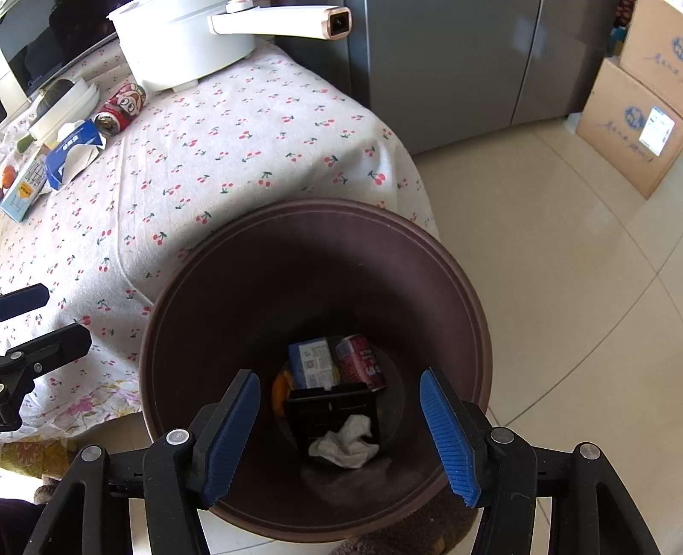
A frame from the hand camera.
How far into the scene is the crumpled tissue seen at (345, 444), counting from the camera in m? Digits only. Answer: 0.32
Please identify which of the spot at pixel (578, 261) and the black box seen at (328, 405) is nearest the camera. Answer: black box seen at (328, 405)
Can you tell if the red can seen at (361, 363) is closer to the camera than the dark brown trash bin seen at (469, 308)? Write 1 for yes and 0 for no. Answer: 0
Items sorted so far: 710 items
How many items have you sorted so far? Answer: 710 items
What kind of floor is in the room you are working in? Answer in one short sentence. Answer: The floor is covered in glossy beige tiles.
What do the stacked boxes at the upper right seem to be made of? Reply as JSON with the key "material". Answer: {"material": "cardboard"}
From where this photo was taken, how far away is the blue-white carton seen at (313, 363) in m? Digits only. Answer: 0.38
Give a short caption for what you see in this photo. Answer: Robot grippers above a bin of rubbish
